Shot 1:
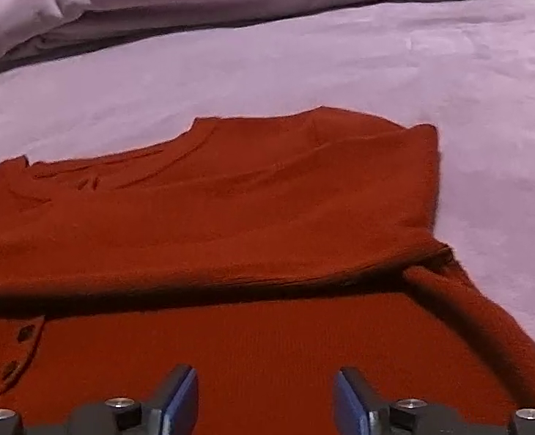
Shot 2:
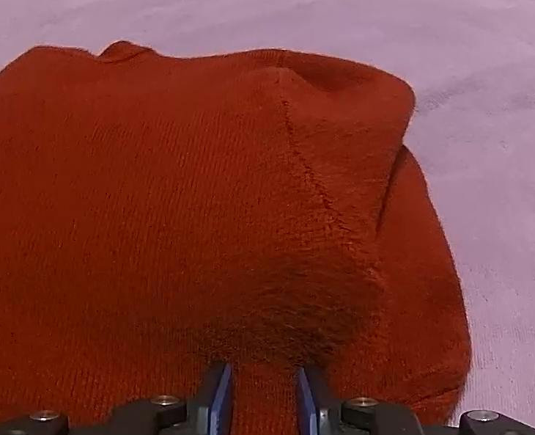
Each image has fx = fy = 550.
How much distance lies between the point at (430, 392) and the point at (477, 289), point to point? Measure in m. 0.069
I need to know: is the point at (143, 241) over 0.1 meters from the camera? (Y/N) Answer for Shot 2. Y.
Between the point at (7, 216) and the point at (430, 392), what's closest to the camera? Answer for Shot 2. point at (430, 392)
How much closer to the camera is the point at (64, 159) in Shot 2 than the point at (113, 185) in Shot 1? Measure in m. 0.190
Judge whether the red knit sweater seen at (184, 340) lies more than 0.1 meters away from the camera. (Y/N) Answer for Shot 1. Y.
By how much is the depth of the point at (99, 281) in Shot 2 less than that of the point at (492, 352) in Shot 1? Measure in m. 0.038
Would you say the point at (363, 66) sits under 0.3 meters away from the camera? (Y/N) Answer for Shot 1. N.
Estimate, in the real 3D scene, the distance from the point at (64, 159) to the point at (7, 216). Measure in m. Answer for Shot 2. 0.034
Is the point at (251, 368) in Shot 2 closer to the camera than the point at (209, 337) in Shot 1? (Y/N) Y.
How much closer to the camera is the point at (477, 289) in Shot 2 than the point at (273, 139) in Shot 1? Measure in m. 0.215
